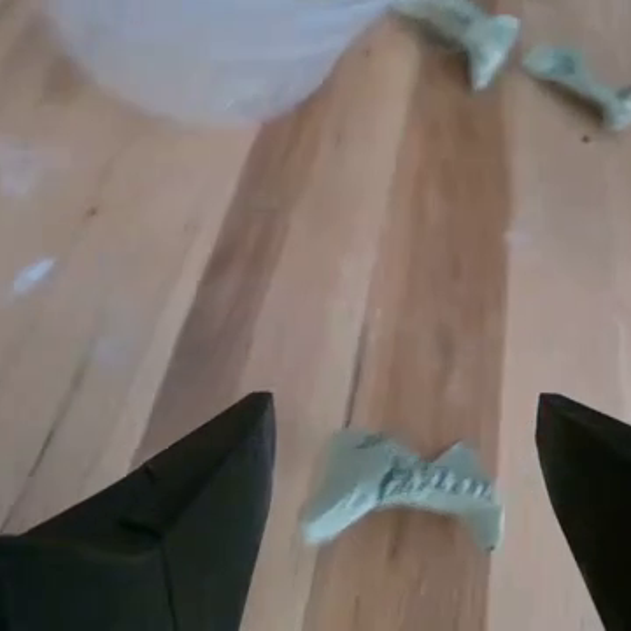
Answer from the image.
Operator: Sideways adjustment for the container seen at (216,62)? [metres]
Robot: Probably 0.047m to the left.
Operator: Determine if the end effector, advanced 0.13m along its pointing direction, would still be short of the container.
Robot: no
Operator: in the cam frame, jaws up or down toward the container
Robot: Up, toward the container.
